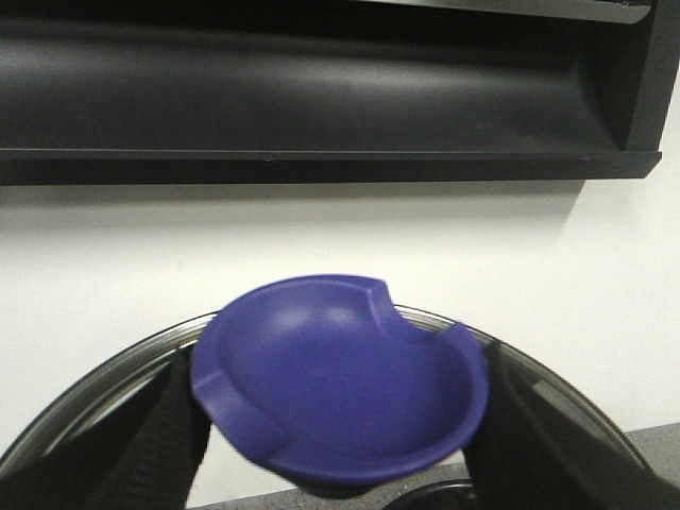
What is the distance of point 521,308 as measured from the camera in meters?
0.513

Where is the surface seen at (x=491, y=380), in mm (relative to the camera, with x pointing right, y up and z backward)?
(28, -27, -97)

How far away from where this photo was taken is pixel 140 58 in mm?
343

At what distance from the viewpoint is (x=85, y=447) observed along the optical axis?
7.2cm

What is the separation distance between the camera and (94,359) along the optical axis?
412mm

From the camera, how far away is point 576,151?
0.418 metres

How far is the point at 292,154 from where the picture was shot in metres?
0.346

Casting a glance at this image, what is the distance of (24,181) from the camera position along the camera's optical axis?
12.26 inches

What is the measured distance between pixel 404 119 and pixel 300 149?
0.085m

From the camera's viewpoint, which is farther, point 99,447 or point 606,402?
point 606,402

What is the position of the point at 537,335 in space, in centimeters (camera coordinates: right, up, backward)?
(19.5, -10.1, -52.4)

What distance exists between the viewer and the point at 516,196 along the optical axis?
0.486 metres

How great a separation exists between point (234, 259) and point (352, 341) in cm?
32.0

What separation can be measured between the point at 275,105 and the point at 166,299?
0.580 ft

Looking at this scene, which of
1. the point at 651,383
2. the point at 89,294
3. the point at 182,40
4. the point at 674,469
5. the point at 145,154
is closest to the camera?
the point at 145,154

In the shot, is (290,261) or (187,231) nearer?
(187,231)

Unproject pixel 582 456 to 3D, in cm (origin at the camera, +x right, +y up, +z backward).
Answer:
(3.3, -3.0, -7.1)

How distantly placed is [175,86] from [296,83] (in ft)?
0.268

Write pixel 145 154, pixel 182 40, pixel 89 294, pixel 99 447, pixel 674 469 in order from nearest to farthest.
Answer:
pixel 99 447 → pixel 145 154 → pixel 182 40 → pixel 89 294 → pixel 674 469

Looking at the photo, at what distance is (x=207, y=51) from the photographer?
35.5cm

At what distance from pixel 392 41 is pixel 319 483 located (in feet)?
1.200

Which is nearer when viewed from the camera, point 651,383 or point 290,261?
point 290,261

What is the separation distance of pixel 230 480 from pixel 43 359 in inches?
7.70
